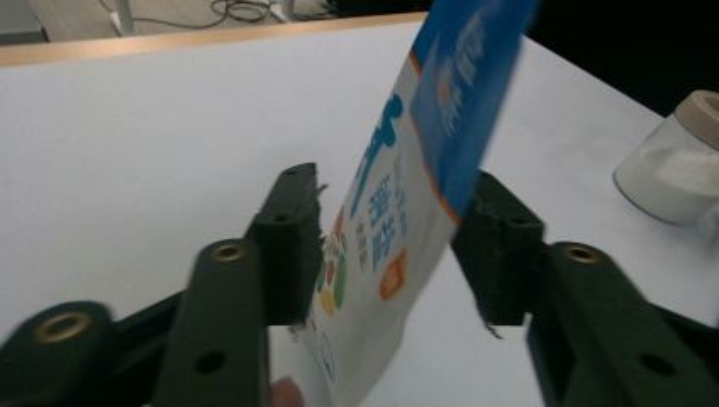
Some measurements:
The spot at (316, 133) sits 12.0 inches from the camera.
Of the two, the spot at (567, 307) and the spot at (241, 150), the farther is the spot at (241, 150).
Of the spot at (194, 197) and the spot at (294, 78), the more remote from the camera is the spot at (294, 78).
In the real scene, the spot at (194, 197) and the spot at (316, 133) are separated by 4.5 inches, point to point.
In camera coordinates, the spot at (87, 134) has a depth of 9.7 inches.
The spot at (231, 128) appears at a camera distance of 11.2 inches.
